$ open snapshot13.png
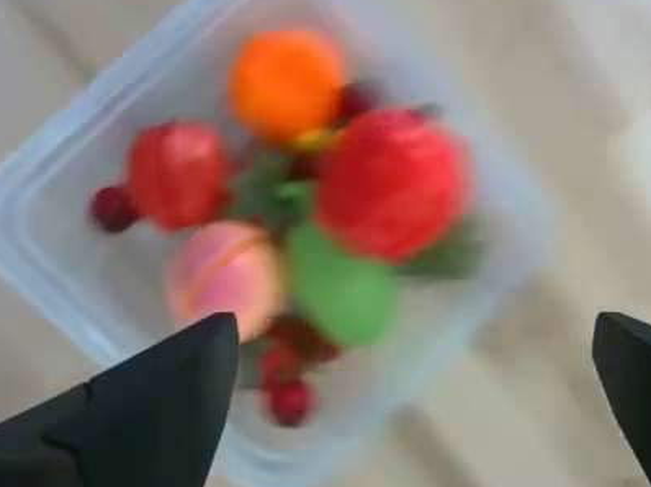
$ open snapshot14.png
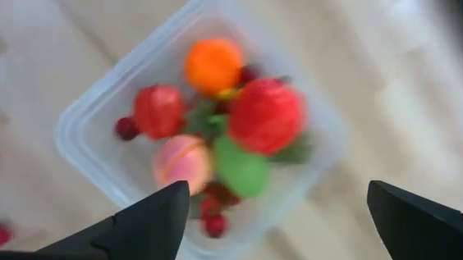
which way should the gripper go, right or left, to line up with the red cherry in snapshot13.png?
Left
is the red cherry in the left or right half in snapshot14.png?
Left
